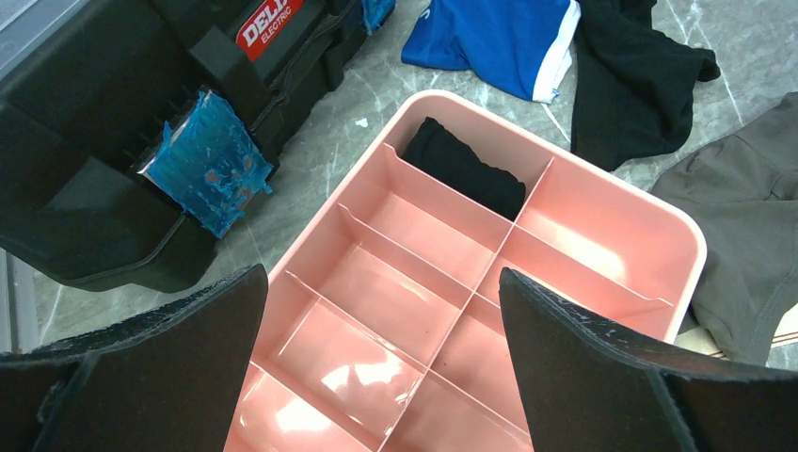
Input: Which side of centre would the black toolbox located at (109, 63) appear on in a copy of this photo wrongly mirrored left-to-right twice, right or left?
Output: left
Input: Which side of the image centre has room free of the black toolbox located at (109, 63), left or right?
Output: right
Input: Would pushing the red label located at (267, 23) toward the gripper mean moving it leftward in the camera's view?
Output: no
